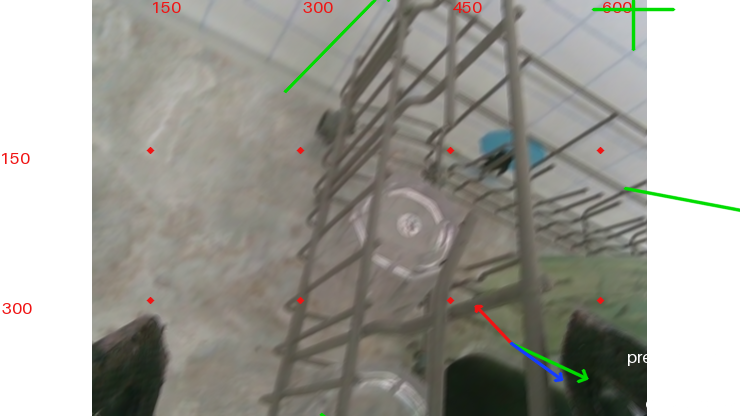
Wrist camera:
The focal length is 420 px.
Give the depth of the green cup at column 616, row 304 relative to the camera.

27.2cm

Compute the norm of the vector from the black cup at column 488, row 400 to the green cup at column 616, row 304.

10.3cm

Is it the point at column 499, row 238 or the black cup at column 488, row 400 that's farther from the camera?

the point at column 499, row 238

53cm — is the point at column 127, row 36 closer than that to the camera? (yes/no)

yes

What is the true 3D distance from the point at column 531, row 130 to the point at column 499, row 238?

13.4cm

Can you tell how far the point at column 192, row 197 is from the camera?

32.1cm

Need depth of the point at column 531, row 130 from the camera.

49.1cm

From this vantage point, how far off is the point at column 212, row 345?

28.3cm

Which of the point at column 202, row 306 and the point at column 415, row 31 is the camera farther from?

the point at column 415, row 31

